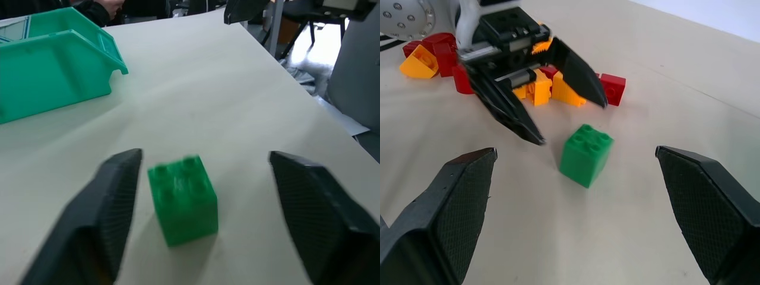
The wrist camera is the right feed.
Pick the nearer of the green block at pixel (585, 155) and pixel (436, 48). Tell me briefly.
Going with the green block at pixel (585, 155).
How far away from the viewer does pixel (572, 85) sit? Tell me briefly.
Somewhere near 21.4 cm.
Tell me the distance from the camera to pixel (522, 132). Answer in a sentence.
It's roughly 17.2 cm from the lens.
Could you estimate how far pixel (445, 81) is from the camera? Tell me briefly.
Estimated at 28.7 cm.
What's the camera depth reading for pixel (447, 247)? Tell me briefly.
6.1 cm, roughly.
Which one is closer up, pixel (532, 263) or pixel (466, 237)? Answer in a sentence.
Pretty sure it's pixel (466, 237).
